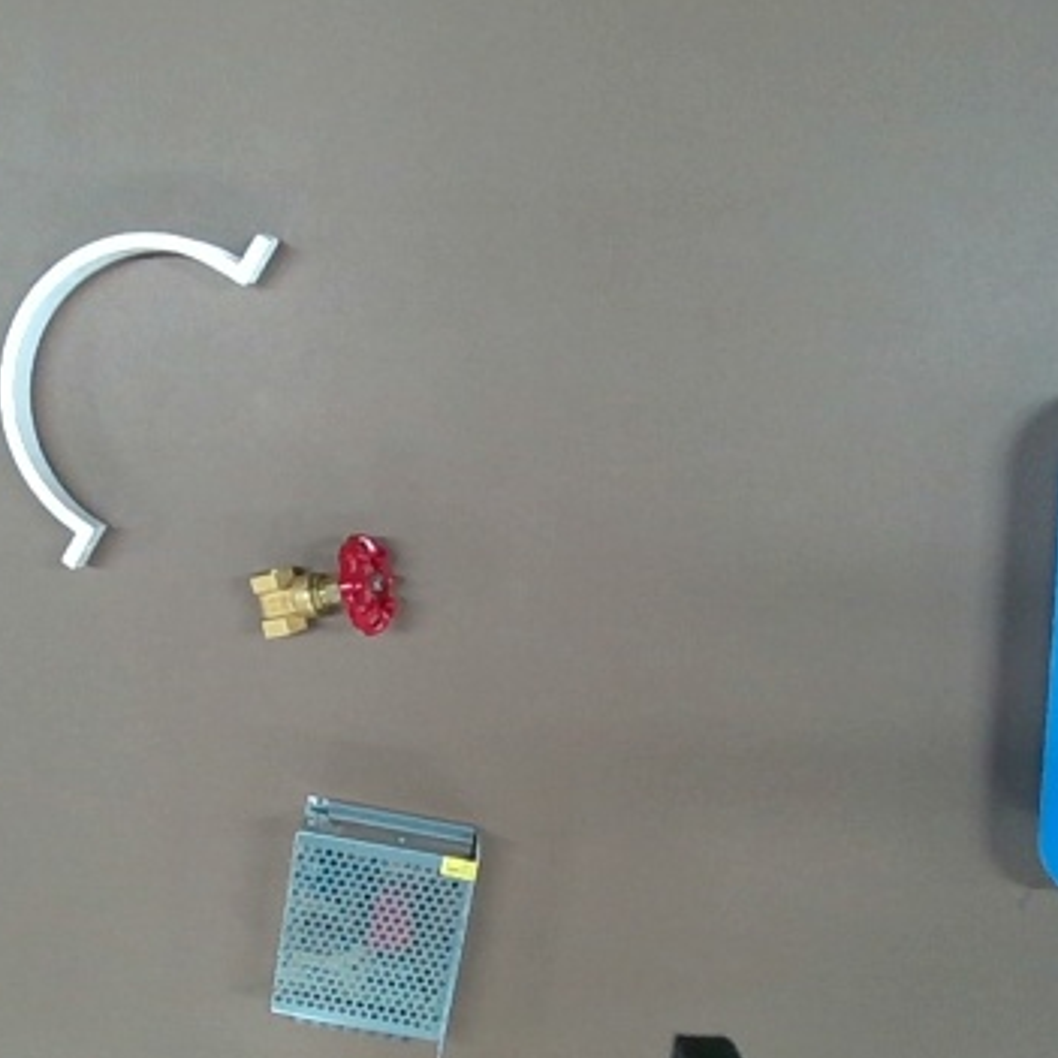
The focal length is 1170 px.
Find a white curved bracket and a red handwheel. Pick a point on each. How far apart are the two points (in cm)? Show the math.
White curved bracket: pixel (97, 254), depth ≈ 59.2 cm
Red handwheel: pixel (366, 568), depth ≈ 58.7 cm
Difference across the image ≈ 21.0 cm
Depth difference = 59.2 − 58.7 = 0.5 cm
Total distance = √(difference across the image² + depth difference²) = √(21.0² + 0.5²) = 21.0 cm
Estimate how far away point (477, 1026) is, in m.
0.682
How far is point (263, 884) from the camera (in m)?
0.673
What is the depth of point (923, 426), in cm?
59.3
